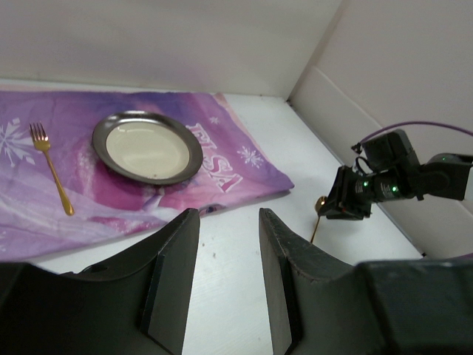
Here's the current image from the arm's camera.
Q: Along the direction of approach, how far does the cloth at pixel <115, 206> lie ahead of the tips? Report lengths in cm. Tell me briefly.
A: Something like 20 centimeters.
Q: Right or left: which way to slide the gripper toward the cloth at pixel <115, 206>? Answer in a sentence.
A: Pretty sure it's left.
